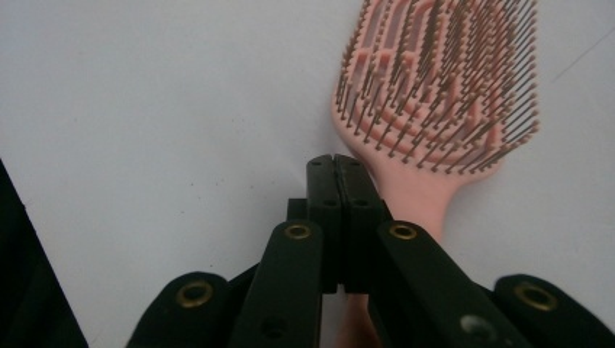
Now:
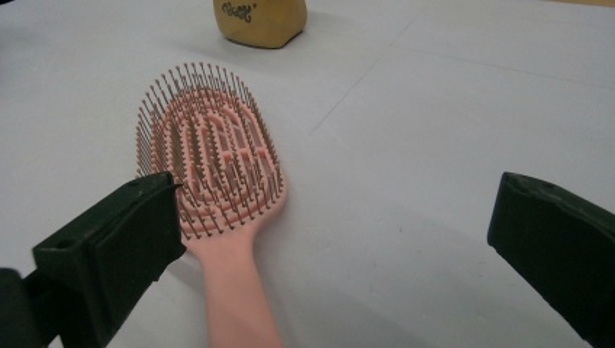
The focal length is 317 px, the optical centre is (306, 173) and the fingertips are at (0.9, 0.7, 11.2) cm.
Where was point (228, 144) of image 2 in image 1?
[462, 63]
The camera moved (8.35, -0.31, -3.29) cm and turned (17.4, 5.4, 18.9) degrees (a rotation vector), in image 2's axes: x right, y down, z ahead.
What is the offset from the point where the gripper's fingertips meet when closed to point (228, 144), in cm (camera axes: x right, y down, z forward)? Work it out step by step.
In image 1: (462, 63)
Lens distortion: small
Corrected for the turn = (462, 63) rotated by (-17.4, -5.4, -18.9) degrees = (393, 129)
Parallax in x = 393 − 228 = 165 px
Pixels from centre = 393 − 306 = 87 px
Depth = (focal length × move right − pixels from centre × move ahead) / parallax = (317 × 8.35 − 87 × (-3.29)) / 165 = (2646.95 − (-286.23)) / 165 = 2933.18 / 165 = 17.8 cm
Right of the camera = (x − centre x) × depth / focal length = (228 − 306) × 17.8 / 317 = -4.4 cm
Down from the camera = (y − centre y) × depth / focal length = (144 − 173) × 17.8 / 317 = -1.6 cm
Offset = (right, down, depth) − fingertips = (-4.4, -1.6, 17.8) − (0.9, 0.7, 11.2) = (-5.3, -2.3, 6.6) cm
Is that point where the fingertips would close? no
